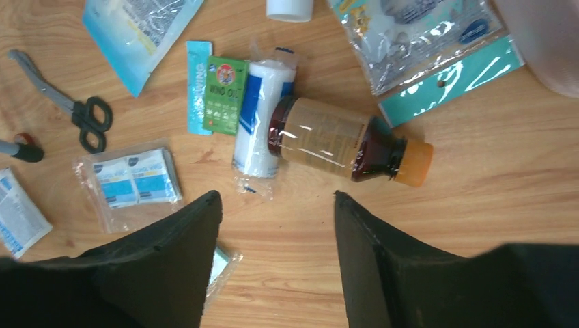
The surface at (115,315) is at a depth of 2.4 in.
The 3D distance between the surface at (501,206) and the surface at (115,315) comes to 8.7 in.
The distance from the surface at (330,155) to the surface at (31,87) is 13.8 in.
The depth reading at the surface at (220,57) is 9.2 in.
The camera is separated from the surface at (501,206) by 7.5 in.
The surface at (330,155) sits 7.0 in from the camera.
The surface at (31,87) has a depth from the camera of 12.6 in.
